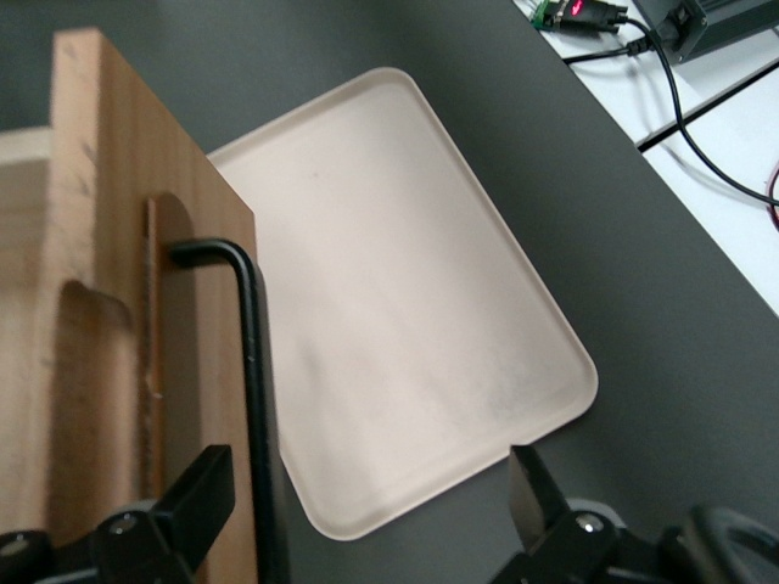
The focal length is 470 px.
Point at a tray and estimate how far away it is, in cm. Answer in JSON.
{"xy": [429, 355], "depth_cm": 41.7}
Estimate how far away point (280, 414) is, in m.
0.417
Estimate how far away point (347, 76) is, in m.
0.493
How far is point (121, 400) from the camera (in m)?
0.141
